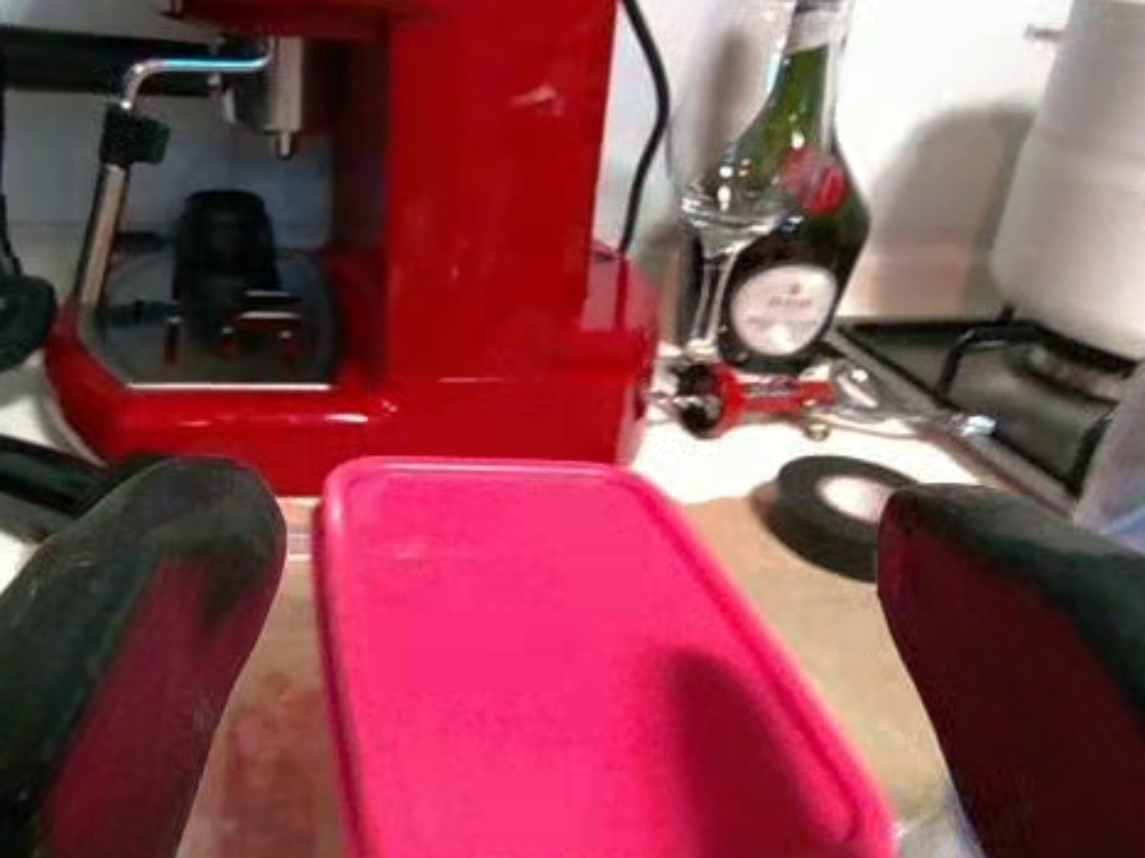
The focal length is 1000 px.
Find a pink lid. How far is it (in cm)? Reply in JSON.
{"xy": [570, 709], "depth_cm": 12.9}
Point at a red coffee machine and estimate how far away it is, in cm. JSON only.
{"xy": [388, 123], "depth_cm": 35.9}
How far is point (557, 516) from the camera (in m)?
0.173
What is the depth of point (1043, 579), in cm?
7.3
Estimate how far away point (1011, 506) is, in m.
0.087
